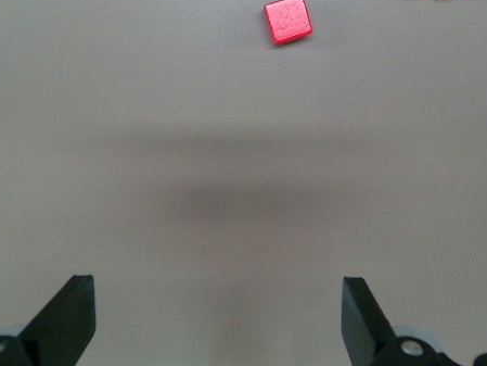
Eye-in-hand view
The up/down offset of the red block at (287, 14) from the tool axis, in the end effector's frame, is 0.168 m up.
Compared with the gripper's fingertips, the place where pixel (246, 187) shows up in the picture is higher.
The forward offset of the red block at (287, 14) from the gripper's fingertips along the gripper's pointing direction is 0.363 m.
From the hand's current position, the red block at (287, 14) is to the right.
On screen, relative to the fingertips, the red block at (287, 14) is higher.
